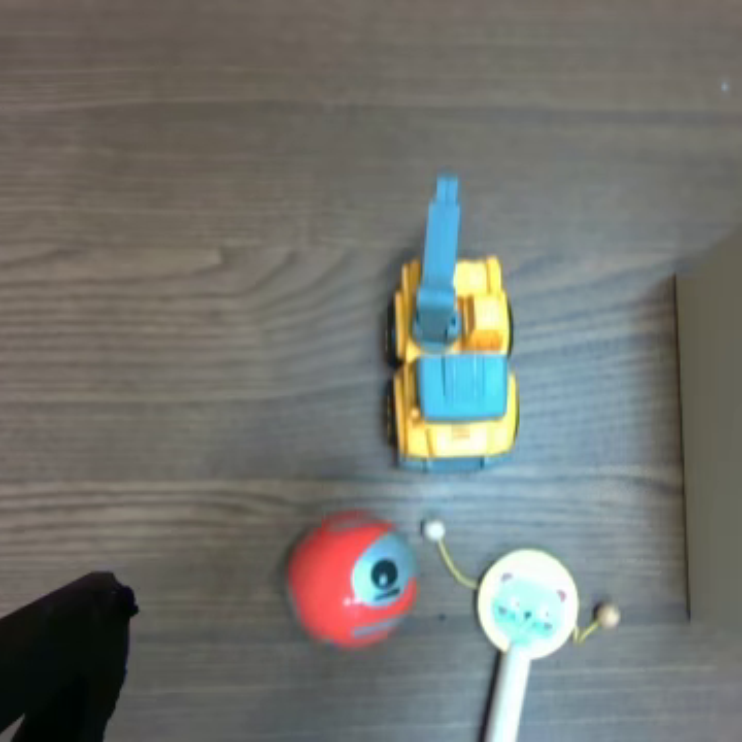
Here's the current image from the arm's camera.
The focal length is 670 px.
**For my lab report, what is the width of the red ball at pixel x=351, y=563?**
56 millimetres.

